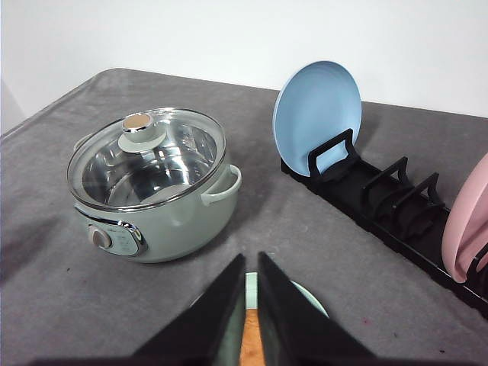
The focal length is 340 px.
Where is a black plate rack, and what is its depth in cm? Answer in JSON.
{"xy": [390, 217], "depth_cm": 49.4}
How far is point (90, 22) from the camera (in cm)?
103.7
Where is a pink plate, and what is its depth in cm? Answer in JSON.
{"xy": [470, 206], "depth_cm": 36.1}
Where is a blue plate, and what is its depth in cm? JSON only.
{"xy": [317, 106], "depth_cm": 61.6}
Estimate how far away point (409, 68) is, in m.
0.741
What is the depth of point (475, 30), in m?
0.645
